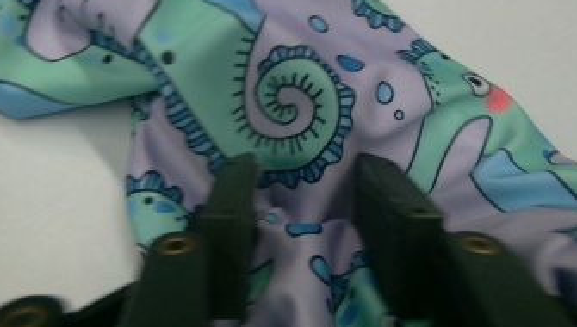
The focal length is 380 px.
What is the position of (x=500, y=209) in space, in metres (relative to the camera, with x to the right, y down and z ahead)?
(0.059, 0.013, 0.106)

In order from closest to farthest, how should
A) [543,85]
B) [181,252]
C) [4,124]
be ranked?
[181,252] < [4,124] < [543,85]

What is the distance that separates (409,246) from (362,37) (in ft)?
0.266

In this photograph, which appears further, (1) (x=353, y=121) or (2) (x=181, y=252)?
(1) (x=353, y=121)

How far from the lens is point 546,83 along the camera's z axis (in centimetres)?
15.2

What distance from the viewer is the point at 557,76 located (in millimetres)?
154

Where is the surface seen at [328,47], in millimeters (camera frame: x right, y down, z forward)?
(12, -37, 118)

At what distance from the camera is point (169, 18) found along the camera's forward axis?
11.0 centimetres

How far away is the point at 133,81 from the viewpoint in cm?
10.8

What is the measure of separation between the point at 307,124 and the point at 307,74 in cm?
1.5

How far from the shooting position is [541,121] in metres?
0.145

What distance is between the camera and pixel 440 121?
0.117 m

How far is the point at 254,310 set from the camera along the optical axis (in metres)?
0.080

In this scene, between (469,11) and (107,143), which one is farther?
(469,11)

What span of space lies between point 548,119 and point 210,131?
0.128 meters

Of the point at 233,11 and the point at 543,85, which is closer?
the point at 233,11

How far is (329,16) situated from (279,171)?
60mm

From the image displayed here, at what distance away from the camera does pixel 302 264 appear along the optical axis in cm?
8.7

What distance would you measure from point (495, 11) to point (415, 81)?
3.05 inches

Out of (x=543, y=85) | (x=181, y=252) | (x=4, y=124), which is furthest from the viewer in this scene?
(x=543, y=85)

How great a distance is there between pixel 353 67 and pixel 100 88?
3.00 inches

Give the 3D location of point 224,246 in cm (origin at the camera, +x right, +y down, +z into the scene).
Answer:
(-1.3, 1.6, 7.3)

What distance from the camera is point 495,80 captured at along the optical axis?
0.150 meters
